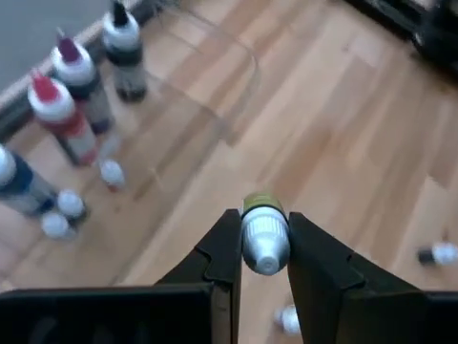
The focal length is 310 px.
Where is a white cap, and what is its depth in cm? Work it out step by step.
Position in the image: (71, 204)
Edge pixels: (59, 192), (80, 214)
Span in the image = √((80 - 59)² + (214 - 192)²) = 30 px
Actual span ≈ 2.5 cm
Depth = focal length × actual span / span in the image = 310 × 2.5 / 30 = 25.8 cm
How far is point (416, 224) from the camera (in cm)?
37.1
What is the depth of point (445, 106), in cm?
45.3
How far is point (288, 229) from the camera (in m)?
0.095
